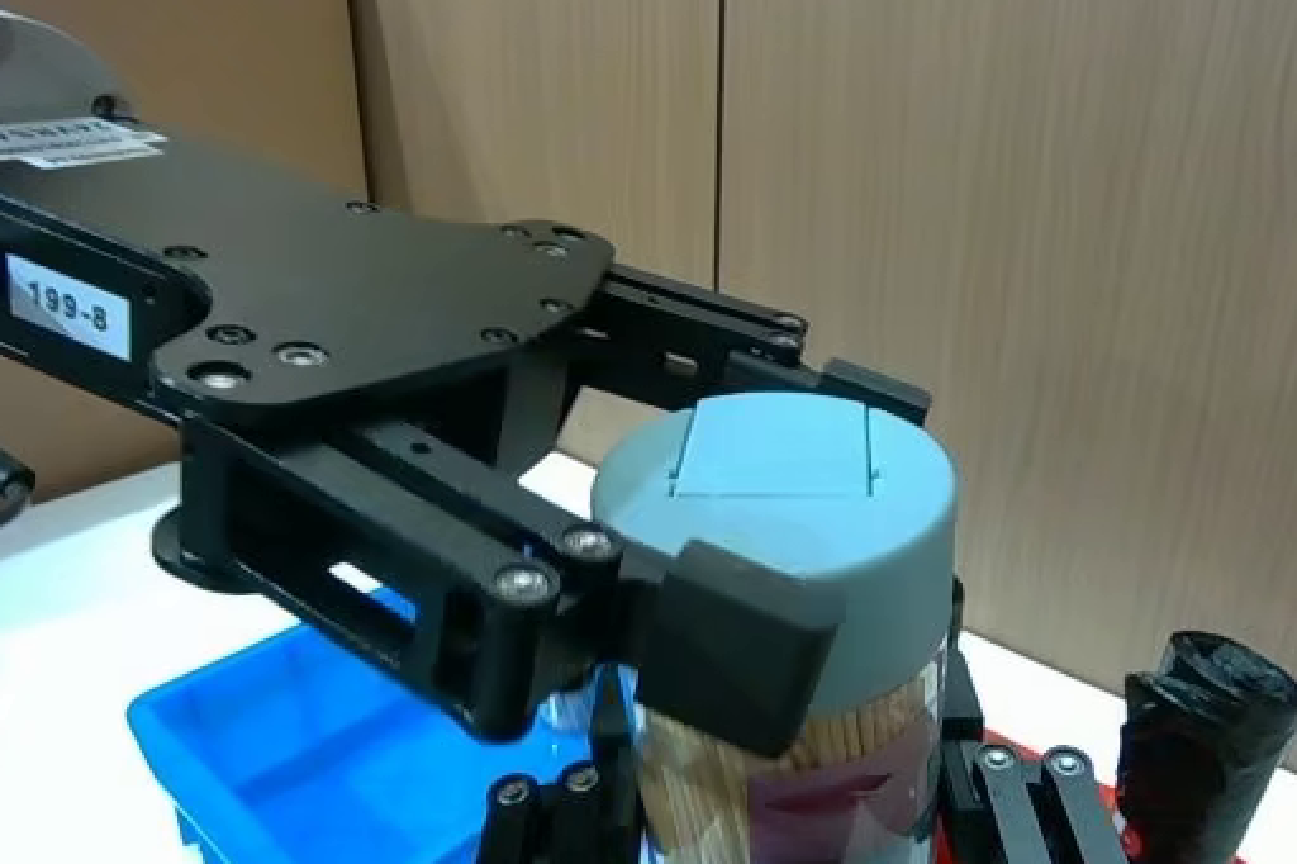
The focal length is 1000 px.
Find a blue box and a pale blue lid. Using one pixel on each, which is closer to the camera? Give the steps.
Blue box: at (322, 786), depth ≈ 48.7 cm
Pale blue lid: at (829, 492), depth ≈ 11.5 cm
Depths: 11.5 < 48.7
Answer: pale blue lid
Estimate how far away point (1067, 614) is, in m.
0.591
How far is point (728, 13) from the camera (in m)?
0.626
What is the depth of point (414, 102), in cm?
83.9
